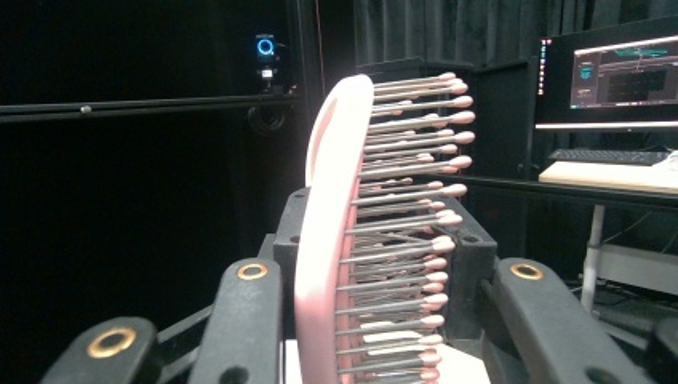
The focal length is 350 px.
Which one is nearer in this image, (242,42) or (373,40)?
(242,42)

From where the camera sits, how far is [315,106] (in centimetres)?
140.5

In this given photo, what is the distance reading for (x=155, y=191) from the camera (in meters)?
1.124

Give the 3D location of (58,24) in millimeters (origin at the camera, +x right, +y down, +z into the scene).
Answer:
(-717, -433, 886)

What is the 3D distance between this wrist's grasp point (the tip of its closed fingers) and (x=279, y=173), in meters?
1.383

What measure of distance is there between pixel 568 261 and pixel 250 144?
5.222 feet

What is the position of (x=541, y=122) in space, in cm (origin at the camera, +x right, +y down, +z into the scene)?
(81.8, -28.4, 138.3)

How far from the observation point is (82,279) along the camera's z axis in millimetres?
1009

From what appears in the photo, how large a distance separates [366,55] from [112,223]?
5.765ft

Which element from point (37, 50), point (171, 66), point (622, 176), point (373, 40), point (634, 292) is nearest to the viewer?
point (37, 50)

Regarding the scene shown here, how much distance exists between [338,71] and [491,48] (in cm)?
93.4

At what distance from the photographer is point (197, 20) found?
112.9cm

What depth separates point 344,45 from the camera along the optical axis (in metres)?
1.437

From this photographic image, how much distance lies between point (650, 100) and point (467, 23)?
1001mm

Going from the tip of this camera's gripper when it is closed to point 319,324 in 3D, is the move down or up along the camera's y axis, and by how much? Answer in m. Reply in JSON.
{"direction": "down", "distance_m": 0.018}

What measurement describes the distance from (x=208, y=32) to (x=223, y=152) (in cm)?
40.8

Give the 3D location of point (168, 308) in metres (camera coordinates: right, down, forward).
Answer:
(-0.595, 0.405, 1.219)

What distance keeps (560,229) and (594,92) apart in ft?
2.270

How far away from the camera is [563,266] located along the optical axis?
5.569 feet

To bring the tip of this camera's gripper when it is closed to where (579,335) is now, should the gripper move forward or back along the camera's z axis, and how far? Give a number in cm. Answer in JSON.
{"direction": "back", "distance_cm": 5.6}

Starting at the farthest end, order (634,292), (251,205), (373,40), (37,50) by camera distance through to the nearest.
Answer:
(373,40), (634,292), (251,205), (37,50)

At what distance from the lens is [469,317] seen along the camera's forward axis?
8.3 centimetres

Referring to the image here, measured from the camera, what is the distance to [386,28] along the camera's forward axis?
6.889 feet

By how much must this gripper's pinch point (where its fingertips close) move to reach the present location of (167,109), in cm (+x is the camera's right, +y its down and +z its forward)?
(-52.6, -26.2, 93.8)

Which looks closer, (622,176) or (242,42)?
(622,176)

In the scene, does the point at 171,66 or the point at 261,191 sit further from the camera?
the point at 261,191

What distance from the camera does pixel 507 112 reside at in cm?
149.6
